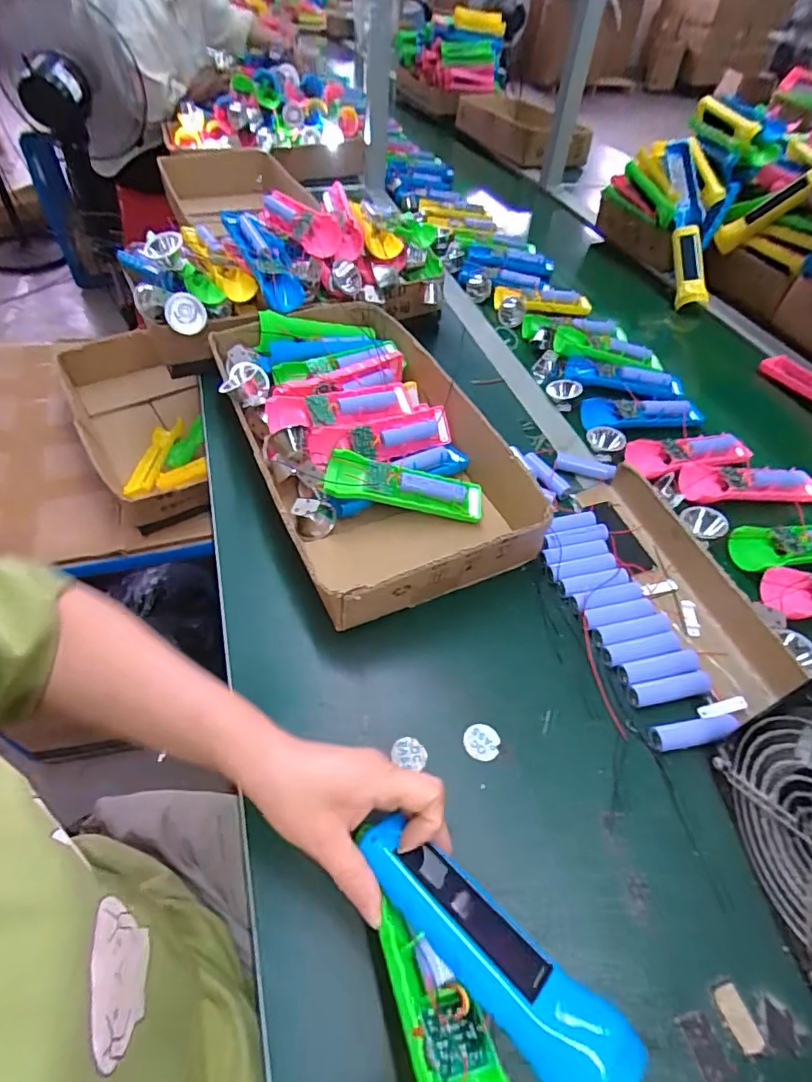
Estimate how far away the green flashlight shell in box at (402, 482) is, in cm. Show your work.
Endpoints: (324, 473), (481, 501)
Actual size ≈ 16.0 cm
Apparent size = sqrt((481 - 324)^2 + (501 - 473)^2) = 159 px
Focal length ≈ 530 px
Depth = focal length * actual size / apparent size = 530 * 16.0 / 159 = 53.3 cm
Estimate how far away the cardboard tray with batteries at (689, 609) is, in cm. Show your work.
Endpoints: (566, 510), (736, 728)
Actual size ≈ 25.7 cm
Apparent size = sqrt((736 - 566)^2 + (728 - 510)^2) = 276 px
Depth = focal length * actual size / apparent size = 530 * 25.7 / 276 = 49.4 cm
